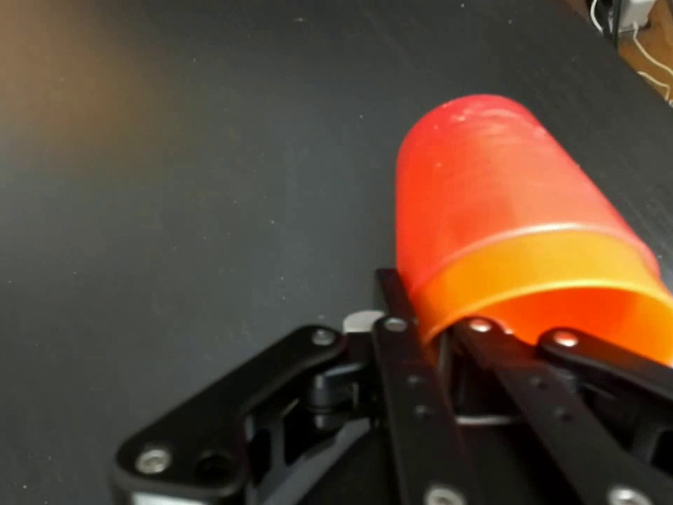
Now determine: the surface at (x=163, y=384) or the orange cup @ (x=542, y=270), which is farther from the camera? surface at (x=163, y=384)
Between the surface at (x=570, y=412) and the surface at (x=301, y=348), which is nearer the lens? surface at (x=570, y=412)
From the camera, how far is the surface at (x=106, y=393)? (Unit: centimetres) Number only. 23.3
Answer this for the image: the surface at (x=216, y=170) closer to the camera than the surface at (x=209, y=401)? No.
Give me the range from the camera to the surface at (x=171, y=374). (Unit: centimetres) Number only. 23.2
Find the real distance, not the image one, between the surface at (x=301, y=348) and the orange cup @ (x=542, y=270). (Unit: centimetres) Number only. 6.2
